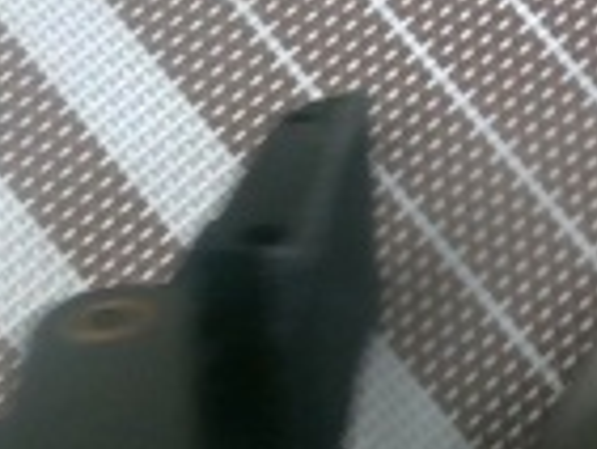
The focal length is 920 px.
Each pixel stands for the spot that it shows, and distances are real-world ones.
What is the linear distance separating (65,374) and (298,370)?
1.7 cm

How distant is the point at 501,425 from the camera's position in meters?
0.10

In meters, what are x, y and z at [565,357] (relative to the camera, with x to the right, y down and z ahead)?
(0.030, 0.015, 0.100)

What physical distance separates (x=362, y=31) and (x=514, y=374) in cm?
4.4

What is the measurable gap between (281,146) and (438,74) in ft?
0.09

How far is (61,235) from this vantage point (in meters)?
0.11

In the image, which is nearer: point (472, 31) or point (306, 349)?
point (306, 349)

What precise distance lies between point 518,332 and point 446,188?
0.02 metres

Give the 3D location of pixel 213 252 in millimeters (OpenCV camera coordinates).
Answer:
(-6, 2, 75)

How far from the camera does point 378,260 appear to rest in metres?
0.10

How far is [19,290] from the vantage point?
0.11 metres

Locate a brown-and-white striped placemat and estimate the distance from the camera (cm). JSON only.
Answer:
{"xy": [40, 2], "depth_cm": 11.8}

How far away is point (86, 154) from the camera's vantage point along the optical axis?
115 mm

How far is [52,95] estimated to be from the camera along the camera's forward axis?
0.12 m

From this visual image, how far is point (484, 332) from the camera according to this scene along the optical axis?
4.02 inches

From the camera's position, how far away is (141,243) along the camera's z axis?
0.11 meters
